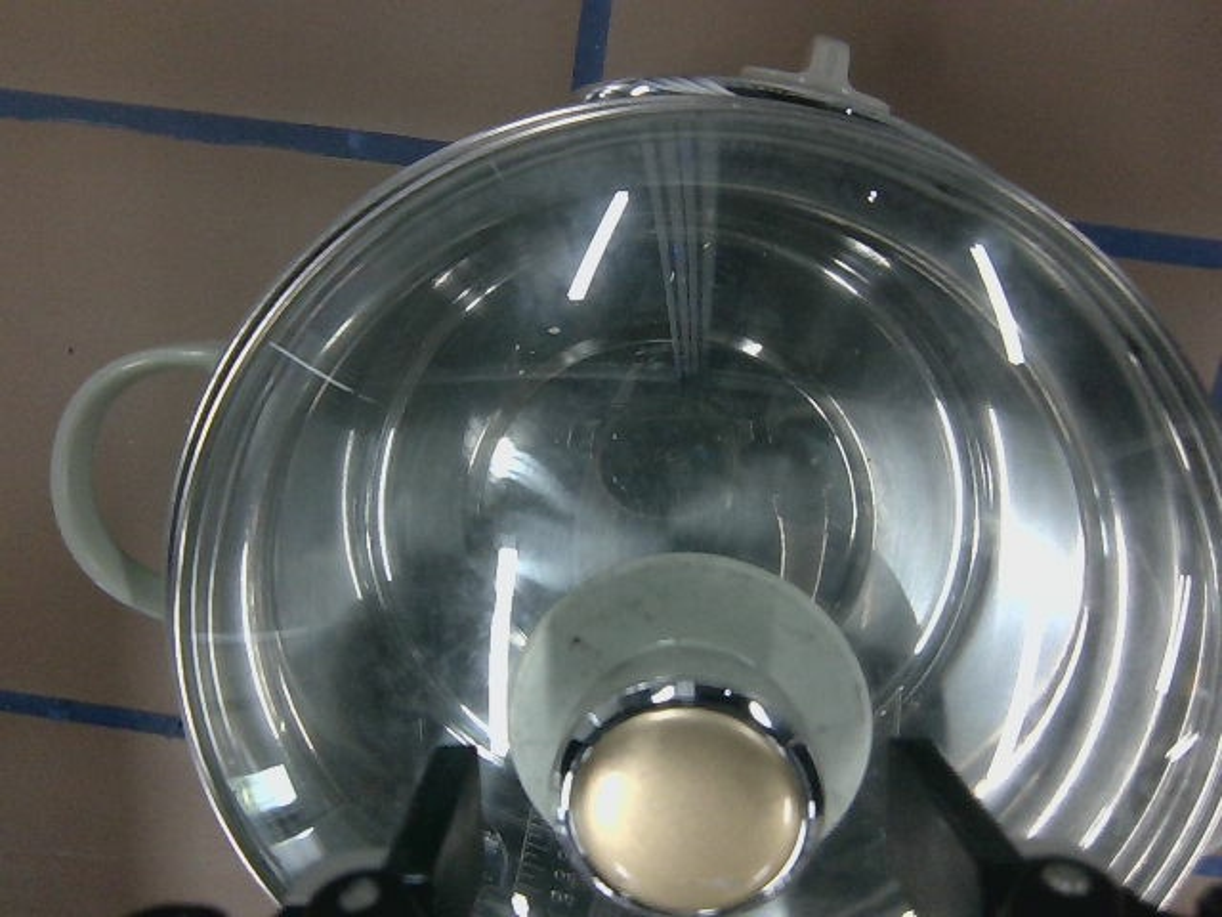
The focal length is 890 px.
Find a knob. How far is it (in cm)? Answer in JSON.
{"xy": [688, 812], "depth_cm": 14.3}
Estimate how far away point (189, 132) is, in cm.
31.3
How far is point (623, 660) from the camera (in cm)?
15.5
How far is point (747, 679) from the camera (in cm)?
14.8
